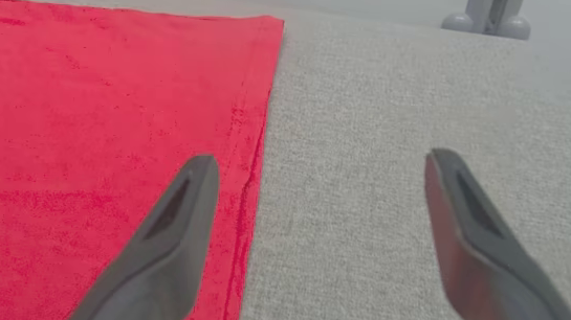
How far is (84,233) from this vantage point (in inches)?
8.71

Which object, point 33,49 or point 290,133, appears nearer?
point 290,133

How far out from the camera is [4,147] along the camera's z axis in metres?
0.255

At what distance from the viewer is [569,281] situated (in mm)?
217

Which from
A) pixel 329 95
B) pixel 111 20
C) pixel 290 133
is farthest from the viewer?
pixel 111 20

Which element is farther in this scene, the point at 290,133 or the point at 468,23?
the point at 468,23

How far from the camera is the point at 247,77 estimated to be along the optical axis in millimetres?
307

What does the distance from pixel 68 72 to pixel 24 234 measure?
11.7 cm

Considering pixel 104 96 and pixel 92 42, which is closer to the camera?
pixel 104 96

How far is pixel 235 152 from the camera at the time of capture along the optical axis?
25.9 cm

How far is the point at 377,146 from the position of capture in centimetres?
27.1

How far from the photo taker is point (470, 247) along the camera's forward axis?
0.264 feet

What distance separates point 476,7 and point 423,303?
0.536 metres

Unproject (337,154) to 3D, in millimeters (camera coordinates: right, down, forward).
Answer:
(27, -3, 266)

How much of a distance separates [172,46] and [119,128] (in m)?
0.085

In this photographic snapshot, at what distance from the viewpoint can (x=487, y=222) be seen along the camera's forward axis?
8.5cm

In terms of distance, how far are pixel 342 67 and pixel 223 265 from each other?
0.168m

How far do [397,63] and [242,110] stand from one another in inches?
4.69

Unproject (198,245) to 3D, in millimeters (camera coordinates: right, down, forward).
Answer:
(-15, 14, 89)

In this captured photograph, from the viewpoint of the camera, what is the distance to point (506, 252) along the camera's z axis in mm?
79

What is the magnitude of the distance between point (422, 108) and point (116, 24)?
20.9cm

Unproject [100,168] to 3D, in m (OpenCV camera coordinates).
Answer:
(-0.087, 0.004, 0.247)

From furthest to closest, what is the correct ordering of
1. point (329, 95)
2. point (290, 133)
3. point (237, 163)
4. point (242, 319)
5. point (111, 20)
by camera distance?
point (111, 20)
point (329, 95)
point (290, 133)
point (237, 163)
point (242, 319)
